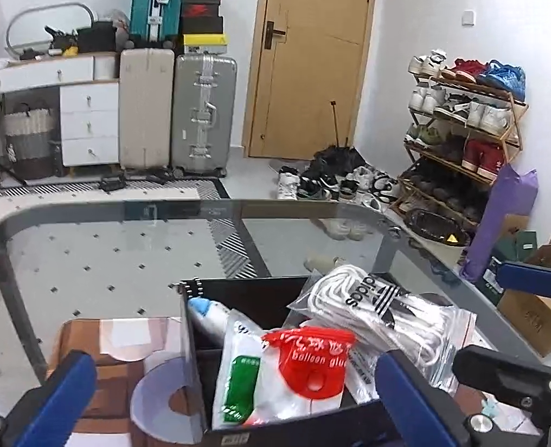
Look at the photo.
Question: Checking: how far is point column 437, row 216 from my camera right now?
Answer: Roughly 116.2 cm

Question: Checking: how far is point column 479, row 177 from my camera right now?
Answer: Roughly 136.7 cm

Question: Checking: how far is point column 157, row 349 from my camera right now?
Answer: Roughly 24.8 cm

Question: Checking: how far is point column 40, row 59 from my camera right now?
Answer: Roughly 134.3 cm

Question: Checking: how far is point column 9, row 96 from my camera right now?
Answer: Roughly 162.0 cm

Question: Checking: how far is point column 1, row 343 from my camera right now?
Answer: Roughly 22.7 cm

